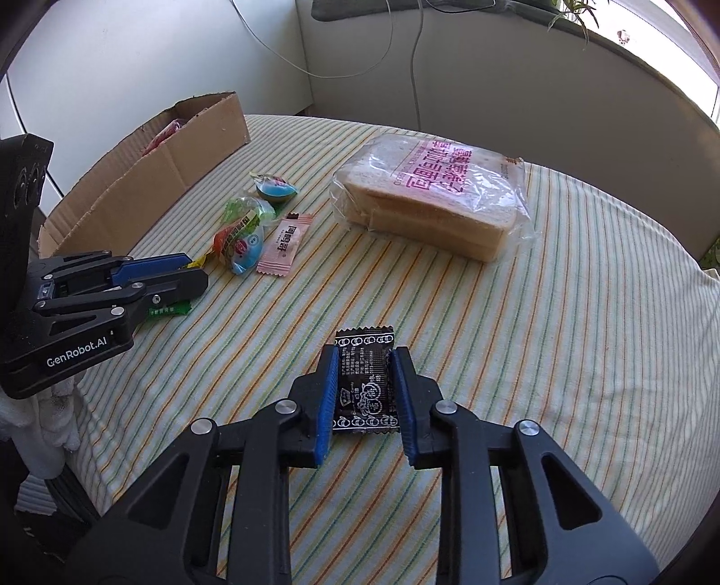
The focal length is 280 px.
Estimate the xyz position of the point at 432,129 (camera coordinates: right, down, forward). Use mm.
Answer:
(156, -342, 531)

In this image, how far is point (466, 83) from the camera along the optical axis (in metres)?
0.411

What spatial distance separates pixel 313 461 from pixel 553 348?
126mm

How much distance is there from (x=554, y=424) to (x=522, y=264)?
0.095 metres

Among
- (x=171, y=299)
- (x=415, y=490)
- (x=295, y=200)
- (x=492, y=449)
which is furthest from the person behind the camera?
(x=295, y=200)

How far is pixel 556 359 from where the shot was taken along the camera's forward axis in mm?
113

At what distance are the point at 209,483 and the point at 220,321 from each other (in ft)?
0.359

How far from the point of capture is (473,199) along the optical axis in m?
0.126

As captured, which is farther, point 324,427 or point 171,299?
point 171,299

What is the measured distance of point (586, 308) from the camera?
4.95 inches

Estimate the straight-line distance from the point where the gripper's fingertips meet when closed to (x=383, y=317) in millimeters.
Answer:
24

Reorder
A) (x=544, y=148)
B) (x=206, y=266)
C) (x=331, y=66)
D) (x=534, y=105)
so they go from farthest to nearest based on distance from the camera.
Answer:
1. (x=331, y=66)
2. (x=544, y=148)
3. (x=534, y=105)
4. (x=206, y=266)

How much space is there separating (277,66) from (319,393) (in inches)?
26.70

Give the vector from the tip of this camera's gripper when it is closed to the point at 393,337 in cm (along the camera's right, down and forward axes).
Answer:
(1.4, -1.1, -0.2)

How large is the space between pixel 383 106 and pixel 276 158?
44.5cm

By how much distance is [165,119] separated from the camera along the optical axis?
0.267m

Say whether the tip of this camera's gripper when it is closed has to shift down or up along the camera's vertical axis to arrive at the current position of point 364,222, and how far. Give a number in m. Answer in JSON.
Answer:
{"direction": "up", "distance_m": 0.073}

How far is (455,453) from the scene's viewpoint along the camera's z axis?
56 mm

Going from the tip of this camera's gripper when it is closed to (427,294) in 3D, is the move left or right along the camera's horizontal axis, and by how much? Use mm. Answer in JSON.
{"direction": "right", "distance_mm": 34}

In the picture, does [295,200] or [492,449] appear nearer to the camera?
[492,449]

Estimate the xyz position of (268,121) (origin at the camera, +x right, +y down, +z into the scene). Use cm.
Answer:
(-11.6, -20.1, 28.8)

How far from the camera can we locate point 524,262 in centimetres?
14.9

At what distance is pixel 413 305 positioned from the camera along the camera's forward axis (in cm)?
14.0

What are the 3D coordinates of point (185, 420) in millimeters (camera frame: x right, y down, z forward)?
(-90, 70, 108)

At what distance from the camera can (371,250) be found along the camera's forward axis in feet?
0.532

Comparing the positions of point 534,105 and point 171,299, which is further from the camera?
point 534,105

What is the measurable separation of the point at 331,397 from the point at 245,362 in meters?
0.062
